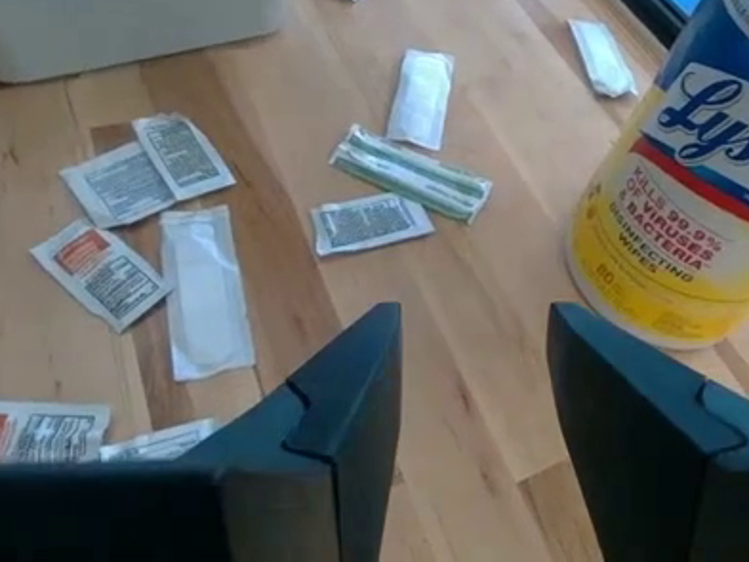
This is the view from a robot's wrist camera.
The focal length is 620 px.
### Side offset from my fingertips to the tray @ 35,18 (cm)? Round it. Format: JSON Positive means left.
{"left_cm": 21}

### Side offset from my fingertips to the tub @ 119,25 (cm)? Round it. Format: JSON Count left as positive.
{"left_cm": 18}

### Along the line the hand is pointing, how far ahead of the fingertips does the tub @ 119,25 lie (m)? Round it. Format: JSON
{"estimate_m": 0.25}

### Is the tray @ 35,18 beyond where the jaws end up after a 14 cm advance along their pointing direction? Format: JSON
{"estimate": true}

